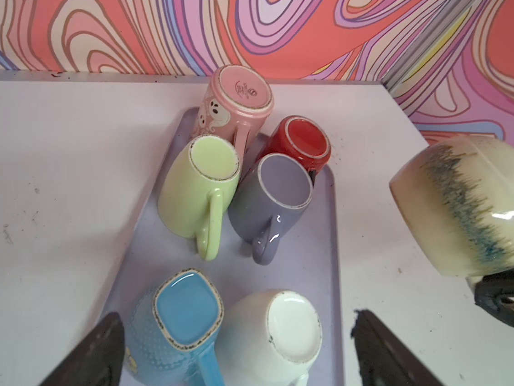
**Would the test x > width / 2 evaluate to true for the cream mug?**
yes

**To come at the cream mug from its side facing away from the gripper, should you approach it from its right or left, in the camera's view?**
right

